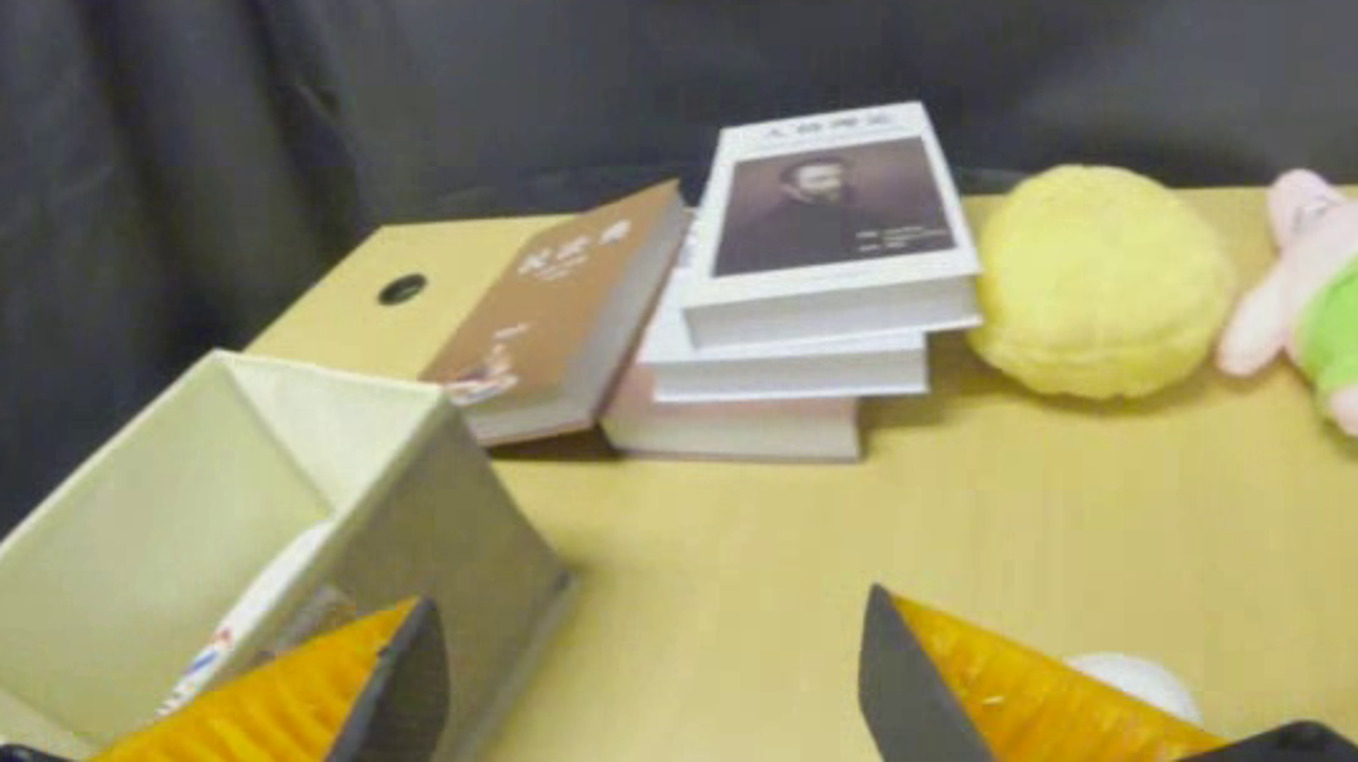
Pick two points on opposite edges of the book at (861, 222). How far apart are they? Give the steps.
Actual span ≈ 16.4 cm
Opposite edges: (694, 237), (963, 213)
Span in pixels = √((963 - 694)² + (237 - 213)²) = 270 px
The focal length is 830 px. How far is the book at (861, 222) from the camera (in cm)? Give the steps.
Depth = focal length · actual span / span in pixels = 830 · 16.4 / 270 = 50.4 cm
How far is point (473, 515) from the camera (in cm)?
35.9
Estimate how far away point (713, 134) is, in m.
0.931
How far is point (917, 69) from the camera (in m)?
0.777
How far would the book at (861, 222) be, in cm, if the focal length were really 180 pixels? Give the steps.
Depth = focal length · actual span / span in pixels = 180 · 16.4 / 270 = 10.9 cm
